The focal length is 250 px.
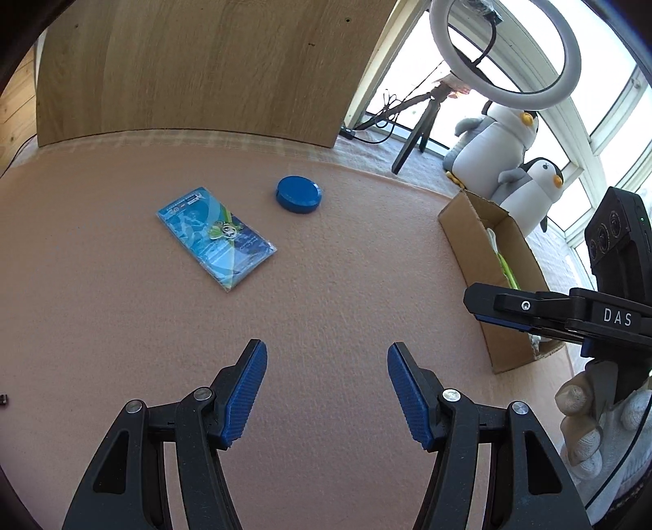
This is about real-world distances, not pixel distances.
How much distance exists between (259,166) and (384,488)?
0.350m

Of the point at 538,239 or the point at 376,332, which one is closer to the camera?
the point at 376,332

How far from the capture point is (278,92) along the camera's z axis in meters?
0.266

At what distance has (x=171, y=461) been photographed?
0.108 meters

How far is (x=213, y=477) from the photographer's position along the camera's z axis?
42 mm

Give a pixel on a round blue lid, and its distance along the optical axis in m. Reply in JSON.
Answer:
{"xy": [298, 193], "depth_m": 0.253}

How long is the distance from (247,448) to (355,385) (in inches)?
3.79

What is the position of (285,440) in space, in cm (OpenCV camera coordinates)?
(-3.0, 11.2, 14.6)

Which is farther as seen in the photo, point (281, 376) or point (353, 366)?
point (353, 366)

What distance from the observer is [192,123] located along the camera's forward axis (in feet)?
0.870

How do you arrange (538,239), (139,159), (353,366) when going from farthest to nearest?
(538,239), (139,159), (353,366)

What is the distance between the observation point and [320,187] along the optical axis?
0.290 m

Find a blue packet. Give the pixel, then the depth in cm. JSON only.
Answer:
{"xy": [216, 236], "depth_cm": 19.8}

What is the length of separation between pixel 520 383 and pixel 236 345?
0.363m

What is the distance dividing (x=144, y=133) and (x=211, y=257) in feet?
0.839

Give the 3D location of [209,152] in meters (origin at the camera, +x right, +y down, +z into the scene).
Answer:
(-0.147, -0.156, 0.259)

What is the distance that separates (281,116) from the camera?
0.972 feet

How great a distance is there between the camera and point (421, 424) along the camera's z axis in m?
0.068

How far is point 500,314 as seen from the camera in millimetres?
122
